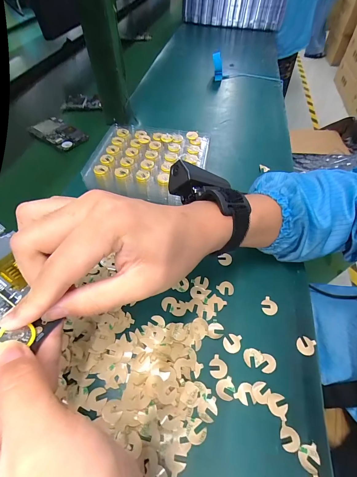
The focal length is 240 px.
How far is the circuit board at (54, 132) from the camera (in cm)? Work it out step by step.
Edges: (28, 129), (88, 138)
Physical size: about 12.1 cm
Size in the image = sqrt((88 - 28)^2 + (138 - 129)^2) = 61 px
Depth = focal length * physical size / size in the image = 240 * 12.1 / 61 = 47.6 cm
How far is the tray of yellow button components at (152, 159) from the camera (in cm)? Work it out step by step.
Edges: (95, 149), (204, 167)
Physical size: about 17.6 cm
Size in the image = sqrt((204 - 95)^2 + (167 - 149)^2) = 110 px
Depth = focal length * physical size / size in the image = 240 * 17.6 / 110 = 38.4 cm
